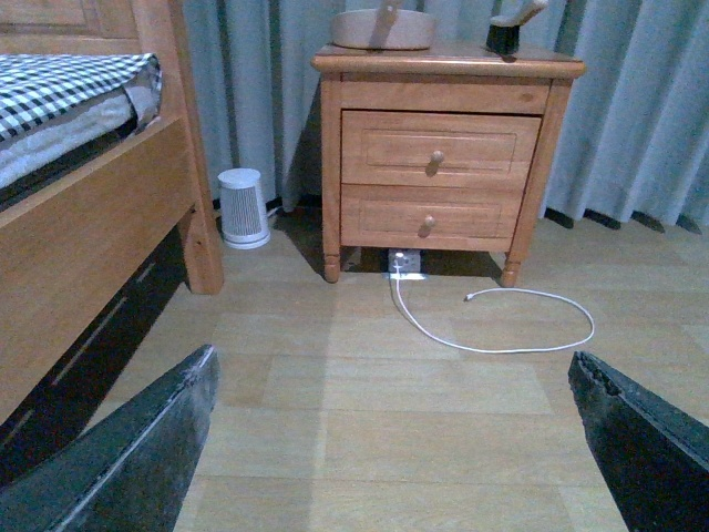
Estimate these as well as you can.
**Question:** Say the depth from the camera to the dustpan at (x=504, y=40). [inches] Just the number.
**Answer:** 33.0

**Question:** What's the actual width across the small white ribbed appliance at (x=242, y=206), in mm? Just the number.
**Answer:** 113

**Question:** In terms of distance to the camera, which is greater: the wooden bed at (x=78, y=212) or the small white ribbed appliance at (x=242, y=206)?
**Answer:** small white ribbed appliance

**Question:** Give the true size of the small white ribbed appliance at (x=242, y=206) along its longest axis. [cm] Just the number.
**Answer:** 20.8

